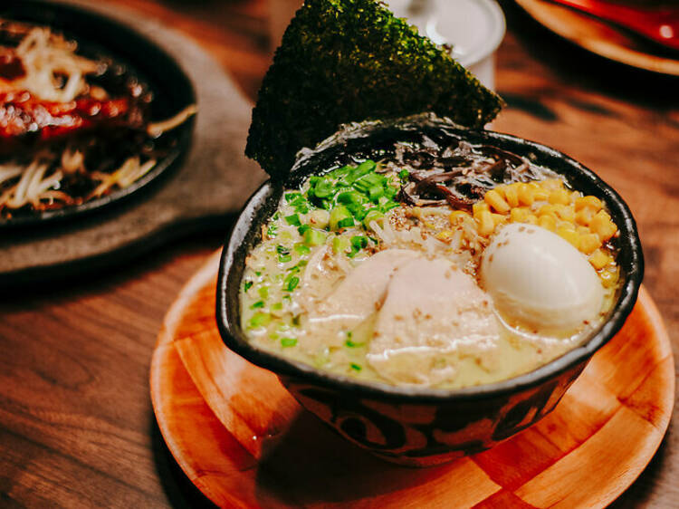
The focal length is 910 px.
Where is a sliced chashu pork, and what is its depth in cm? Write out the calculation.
Location: (432, 324)
Opposite edges: (376, 369), (478, 286)
Apparent size = √((478 - 376)² + (369 - 286)²) = 132 px
True size ≈ 5.3 cm
Distance = focal length × true size / apparent size = 910 × 5.3 / 132 = 36.5 cm
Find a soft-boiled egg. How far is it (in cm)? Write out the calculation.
Location: (540, 280)
Opposite edges: (488, 246), (596, 316)
Apparent size = √((596 - 488)² + (316 - 246)²) = 129 px
True size ≈ 5.3 cm
Distance = focal length × true size / apparent size = 910 × 5.3 / 129 = 37.4 cm
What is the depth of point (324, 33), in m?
0.445
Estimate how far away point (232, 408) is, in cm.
42.9
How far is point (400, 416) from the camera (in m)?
0.348
